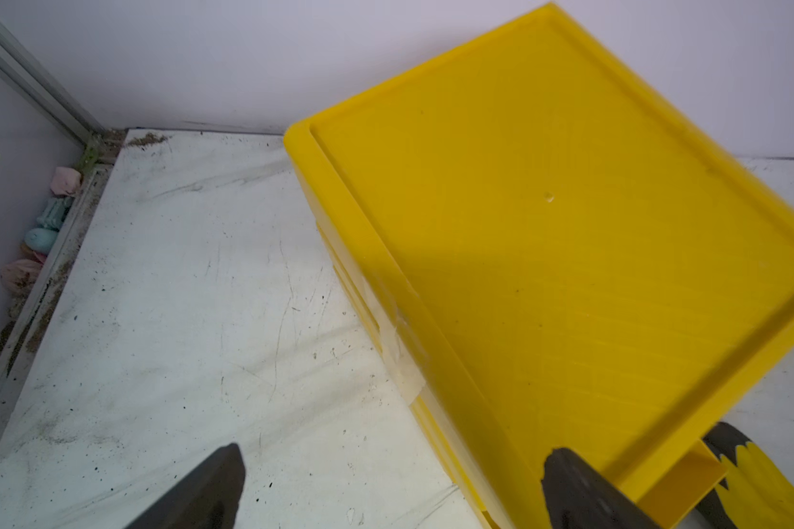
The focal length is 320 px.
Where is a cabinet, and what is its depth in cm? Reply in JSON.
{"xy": [567, 224], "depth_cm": 14.8}
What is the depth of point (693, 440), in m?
0.118
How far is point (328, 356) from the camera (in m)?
0.347
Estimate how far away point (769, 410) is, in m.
0.334
